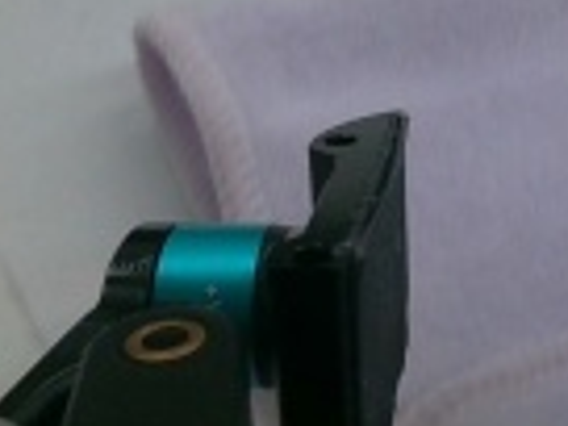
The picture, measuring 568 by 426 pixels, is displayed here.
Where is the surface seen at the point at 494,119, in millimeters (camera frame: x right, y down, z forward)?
(39, -17, 165)

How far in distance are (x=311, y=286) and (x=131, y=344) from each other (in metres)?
0.014

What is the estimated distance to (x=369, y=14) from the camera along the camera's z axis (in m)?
0.172

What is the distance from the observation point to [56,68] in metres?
0.168

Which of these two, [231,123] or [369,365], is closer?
[369,365]

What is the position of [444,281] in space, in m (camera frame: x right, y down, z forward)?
(0.025, 0.011, 0.140)

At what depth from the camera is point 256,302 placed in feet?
0.263

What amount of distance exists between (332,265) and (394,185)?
0.019 meters

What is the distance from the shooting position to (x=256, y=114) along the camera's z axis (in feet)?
0.518

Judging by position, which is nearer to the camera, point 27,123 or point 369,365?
point 369,365

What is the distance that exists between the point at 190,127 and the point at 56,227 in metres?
0.026

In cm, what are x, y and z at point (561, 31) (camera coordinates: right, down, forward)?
(5.6, -3.7, 17.6)

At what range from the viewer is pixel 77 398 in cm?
6.7

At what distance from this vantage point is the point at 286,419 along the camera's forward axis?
0.256ft

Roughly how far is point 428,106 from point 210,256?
9.3 cm

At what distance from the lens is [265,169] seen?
0.478 feet

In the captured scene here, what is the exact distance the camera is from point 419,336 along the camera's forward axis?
132mm

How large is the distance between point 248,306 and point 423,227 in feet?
0.240

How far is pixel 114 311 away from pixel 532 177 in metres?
0.097

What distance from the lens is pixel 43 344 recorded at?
14.2 cm
